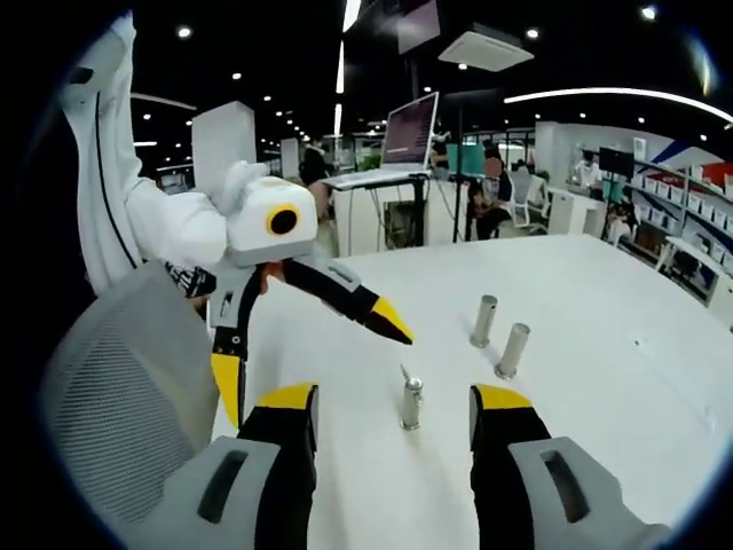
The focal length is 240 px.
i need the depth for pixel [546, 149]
About 388.7 cm.
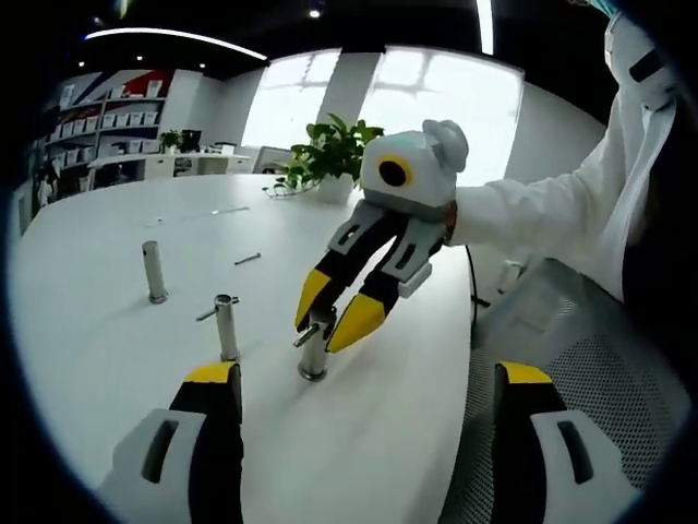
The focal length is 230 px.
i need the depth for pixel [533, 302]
About 24.9 cm.
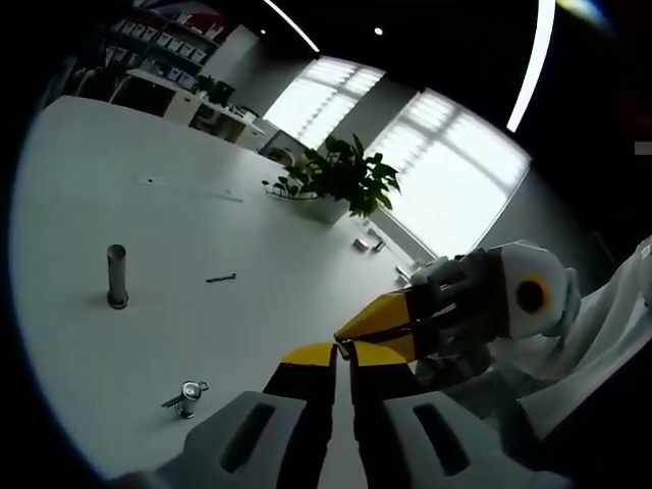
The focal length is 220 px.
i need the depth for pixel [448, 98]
About 211.6 cm.
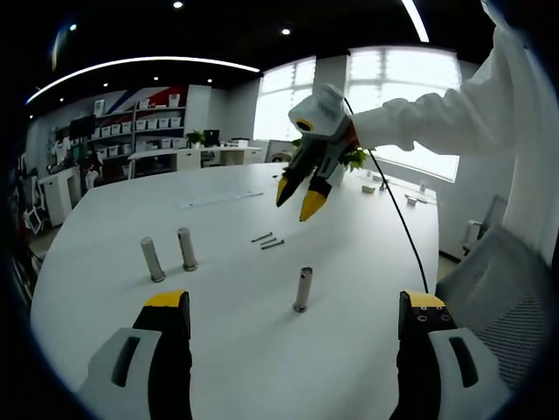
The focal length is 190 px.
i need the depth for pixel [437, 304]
About 7.4 cm.
